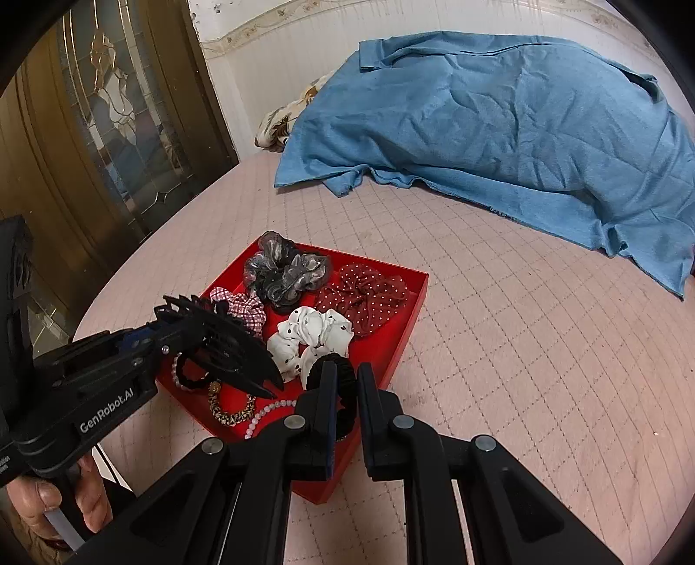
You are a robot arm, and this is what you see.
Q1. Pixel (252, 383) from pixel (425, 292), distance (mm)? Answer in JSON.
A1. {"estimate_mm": 187}

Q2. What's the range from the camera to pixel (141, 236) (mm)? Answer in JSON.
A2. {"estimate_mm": 785}

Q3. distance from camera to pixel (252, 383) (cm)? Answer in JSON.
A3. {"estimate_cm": 18}

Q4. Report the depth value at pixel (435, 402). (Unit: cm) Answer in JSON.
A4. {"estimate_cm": 21}

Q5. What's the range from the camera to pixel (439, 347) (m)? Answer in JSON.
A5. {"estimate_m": 0.25}

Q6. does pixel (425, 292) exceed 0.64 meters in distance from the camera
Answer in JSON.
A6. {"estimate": false}

